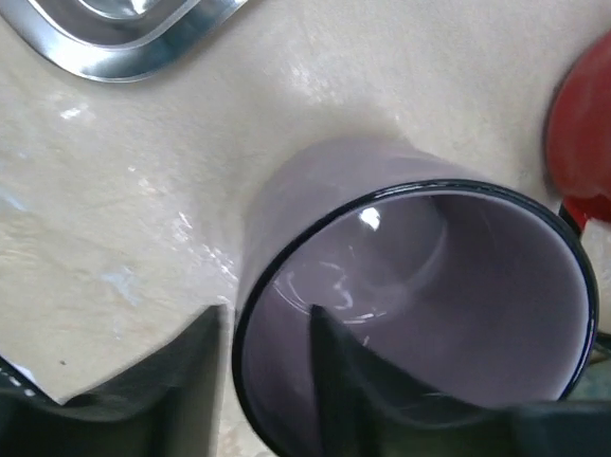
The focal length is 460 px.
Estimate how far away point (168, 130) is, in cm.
17.0
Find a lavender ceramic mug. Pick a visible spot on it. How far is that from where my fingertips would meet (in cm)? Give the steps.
Where the fingertips would meet: pixel (262, 341), depth ≈ 14.8 cm
Lavender ceramic mug: pixel (438, 259), depth ≈ 18.7 cm
Ahead = object depth − fingertip depth = 18.7 − 14.8 = 3.9 cm
Right of the fingertips ≈ 7.1 cm
Down from the fingertips ≈ -2.6 cm
Distance = √(ahead² + right² + down²) = √(3.9² + 7.1² + (-2.6)²) = 8.5 cm
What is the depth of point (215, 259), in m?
0.192
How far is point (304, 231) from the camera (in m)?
0.098
